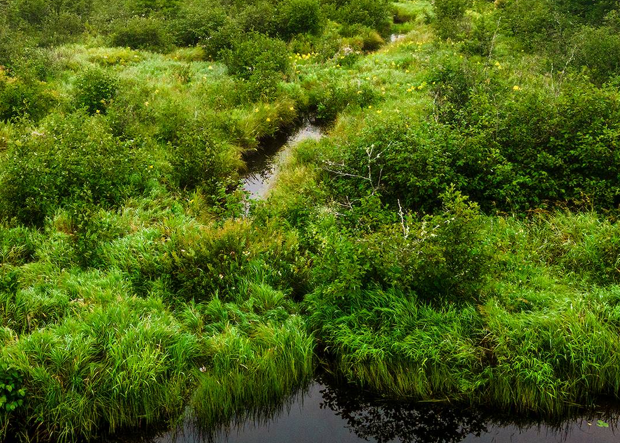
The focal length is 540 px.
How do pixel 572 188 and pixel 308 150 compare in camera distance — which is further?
pixel 308 150

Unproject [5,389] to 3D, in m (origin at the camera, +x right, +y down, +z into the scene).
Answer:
(-3.25, 1.79, 5.60)

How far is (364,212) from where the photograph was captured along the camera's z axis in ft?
28.0

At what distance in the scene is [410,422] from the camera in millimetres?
6247

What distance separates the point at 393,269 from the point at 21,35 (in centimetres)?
1640

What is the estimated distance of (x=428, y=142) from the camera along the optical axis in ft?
31.6

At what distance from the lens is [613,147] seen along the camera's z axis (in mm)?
9479

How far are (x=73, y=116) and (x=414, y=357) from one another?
29.4 ft

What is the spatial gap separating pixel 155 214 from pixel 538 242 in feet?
20.1

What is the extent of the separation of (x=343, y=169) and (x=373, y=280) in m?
3.33

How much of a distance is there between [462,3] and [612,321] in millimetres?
20057

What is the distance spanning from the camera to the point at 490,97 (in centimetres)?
1172

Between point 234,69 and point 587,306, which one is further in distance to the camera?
point 234,69

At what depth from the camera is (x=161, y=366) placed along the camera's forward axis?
20.1ft

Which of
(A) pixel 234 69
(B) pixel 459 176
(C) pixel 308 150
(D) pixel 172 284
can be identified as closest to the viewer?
(D) pixel 172 284

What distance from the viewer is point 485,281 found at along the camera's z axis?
7.18m

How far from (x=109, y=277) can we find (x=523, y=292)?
548 centimetres

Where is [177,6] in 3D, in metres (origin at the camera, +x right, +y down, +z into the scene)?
(-6.76, -10.97, 26.35)

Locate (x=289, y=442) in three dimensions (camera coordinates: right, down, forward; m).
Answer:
(-0.24, 2.34, 5.94)

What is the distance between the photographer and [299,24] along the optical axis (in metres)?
22.9

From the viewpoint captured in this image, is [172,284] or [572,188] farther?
[572,188]

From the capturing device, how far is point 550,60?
1594cm

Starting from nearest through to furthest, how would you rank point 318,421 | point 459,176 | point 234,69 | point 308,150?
point 318,421 < point 459,176 < point 308,150 < point 234,69
